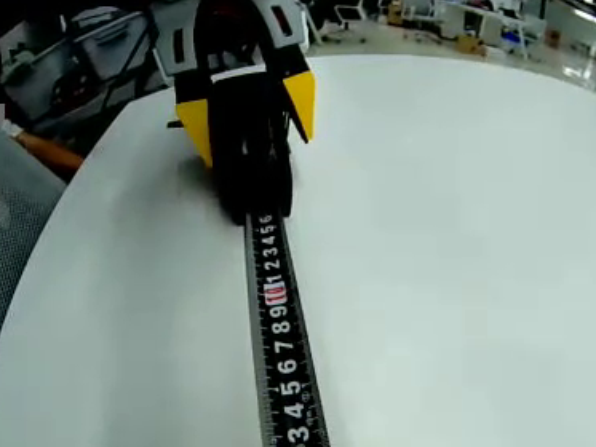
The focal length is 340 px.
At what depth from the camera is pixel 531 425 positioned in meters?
0.108

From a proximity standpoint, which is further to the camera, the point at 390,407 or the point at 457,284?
the point at 457,284

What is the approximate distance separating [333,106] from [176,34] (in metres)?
0.197

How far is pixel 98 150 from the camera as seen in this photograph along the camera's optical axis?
1.254ft

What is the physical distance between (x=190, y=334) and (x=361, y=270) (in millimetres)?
99

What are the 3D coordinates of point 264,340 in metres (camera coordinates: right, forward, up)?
(-0.015, 0.144, -0.052)

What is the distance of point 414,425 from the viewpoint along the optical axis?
118mm

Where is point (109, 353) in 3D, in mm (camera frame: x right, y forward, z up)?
(-108, 159, -67)

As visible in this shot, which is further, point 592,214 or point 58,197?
point 58,197

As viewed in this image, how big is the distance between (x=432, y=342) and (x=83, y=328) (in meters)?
0.202

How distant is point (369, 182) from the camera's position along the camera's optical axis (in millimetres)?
244

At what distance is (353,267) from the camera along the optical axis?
18.5 cm

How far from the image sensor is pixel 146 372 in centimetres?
14.9

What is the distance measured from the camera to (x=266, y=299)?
16.2cm

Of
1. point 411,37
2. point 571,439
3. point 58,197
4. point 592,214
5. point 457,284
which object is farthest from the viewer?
point 411,37

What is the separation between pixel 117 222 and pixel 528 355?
0.970 feet

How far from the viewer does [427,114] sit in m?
0.337

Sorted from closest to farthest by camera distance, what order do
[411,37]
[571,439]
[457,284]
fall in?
[571,439] → [457,284] → [411,37]

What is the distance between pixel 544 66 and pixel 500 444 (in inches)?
186.76

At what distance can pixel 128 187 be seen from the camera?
0.940 ft

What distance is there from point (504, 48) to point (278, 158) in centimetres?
455.4

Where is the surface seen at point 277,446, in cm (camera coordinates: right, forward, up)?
(-0.9, 10.6, -8.2)

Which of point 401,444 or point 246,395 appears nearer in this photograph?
point 401,444
